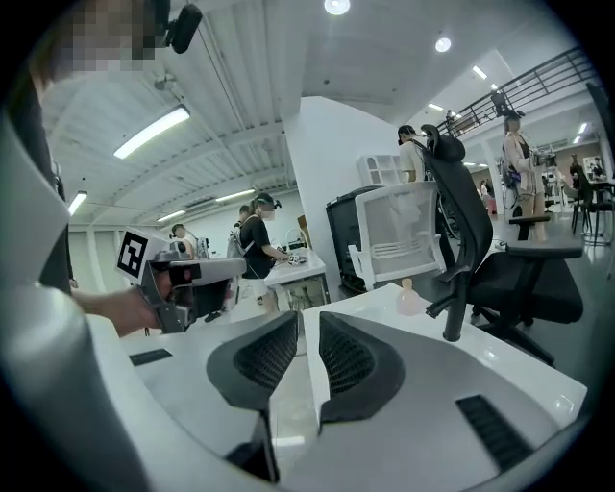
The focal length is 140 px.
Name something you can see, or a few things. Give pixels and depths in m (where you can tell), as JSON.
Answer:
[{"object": "black tap", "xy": [452, 307]}, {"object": "small pinkish bottle", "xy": [406, 300], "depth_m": 0.386}]

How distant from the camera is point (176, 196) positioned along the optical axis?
3.32m

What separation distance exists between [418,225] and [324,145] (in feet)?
8.12

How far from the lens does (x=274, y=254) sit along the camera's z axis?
1.27 m

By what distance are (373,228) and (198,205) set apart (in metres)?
5.20

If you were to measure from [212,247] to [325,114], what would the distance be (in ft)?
16.29

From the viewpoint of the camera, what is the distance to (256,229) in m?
1.22

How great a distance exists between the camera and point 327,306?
0.56 m

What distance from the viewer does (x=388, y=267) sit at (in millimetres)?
744

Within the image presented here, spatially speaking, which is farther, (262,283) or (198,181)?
(198,181)

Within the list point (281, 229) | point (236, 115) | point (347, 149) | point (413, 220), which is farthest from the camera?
point (281, 229)

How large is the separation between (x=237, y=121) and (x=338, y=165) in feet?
6.12

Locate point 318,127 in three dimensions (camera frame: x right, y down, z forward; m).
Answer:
(0.207, -2.232, 2.404)

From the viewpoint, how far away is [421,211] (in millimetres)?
654

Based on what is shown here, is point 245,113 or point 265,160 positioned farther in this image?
point 265,160

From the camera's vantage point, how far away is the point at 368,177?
97.04 inches

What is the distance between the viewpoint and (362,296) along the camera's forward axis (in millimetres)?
568

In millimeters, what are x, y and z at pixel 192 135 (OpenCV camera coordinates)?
(-1798, -1657, 1613)
